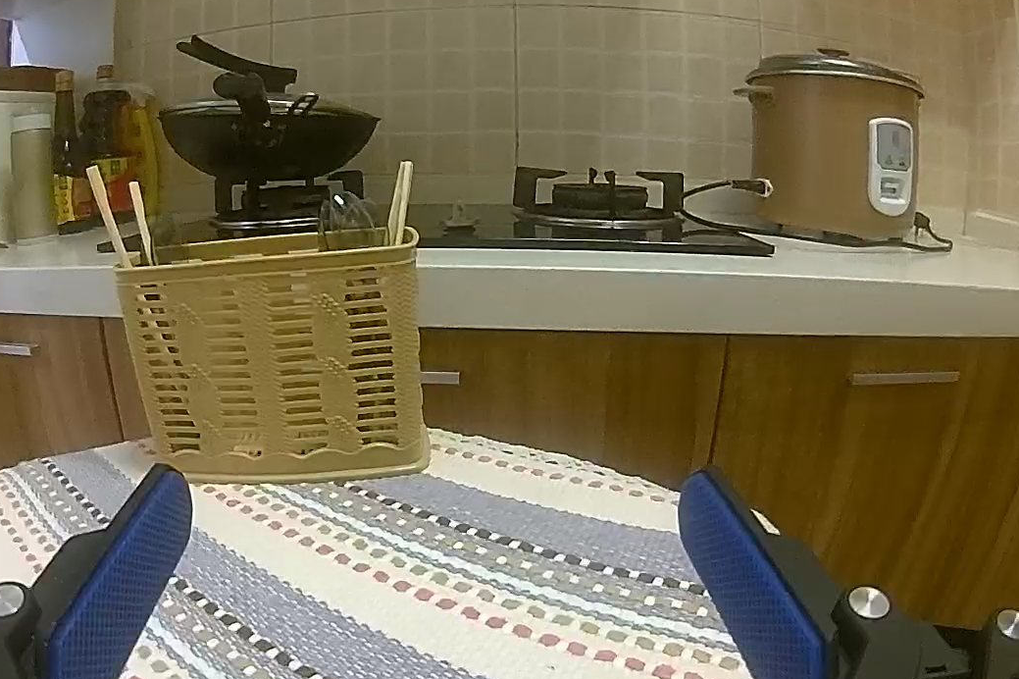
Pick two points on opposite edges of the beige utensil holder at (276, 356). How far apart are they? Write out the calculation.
Physical size ≈ 16.2 cm
Edges: (265, 237), (279, 480)
Size in pixels = √((279 − 265)² + (480 − 237)²) = 243 px
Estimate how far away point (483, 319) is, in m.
0.48
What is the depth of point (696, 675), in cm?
19.7
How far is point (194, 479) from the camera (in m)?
0.36
